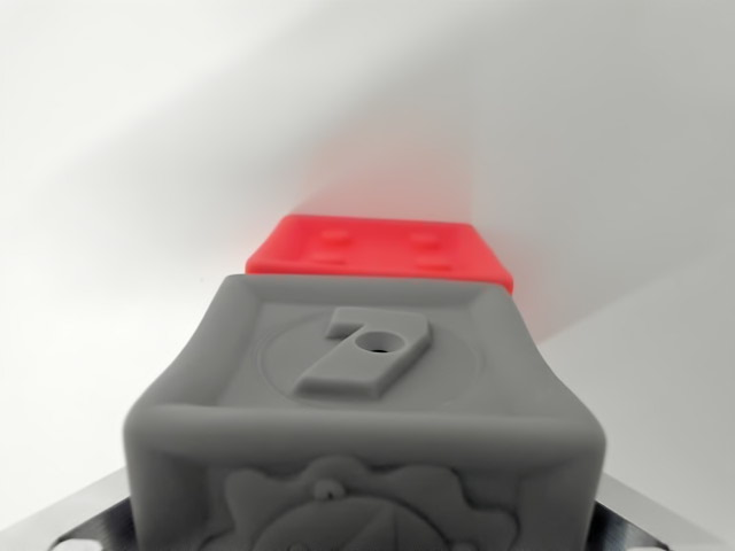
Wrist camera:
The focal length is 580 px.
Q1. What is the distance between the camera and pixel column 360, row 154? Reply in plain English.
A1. 160 mm.

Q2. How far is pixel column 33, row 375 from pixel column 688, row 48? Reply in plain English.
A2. 208 mm

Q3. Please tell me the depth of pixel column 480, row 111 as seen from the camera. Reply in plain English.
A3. Maybe 157 mm.

